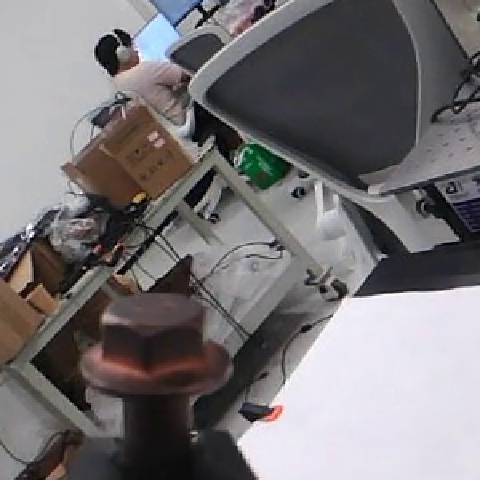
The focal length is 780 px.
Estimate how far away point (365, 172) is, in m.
1.48
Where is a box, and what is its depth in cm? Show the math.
Location: (135, 138)
Edges: (116, 118), (174, 182)
Apparent size = sqrt((174 - 116)^2 + (182 - 118)^2) = 86 px
Real size: about 30.5 cm
Distance from the camera = focal length * real size / apparent size = 780 * 30.5 / 86 = 276.6 cm
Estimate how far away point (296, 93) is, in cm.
139.6
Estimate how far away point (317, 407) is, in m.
0.74
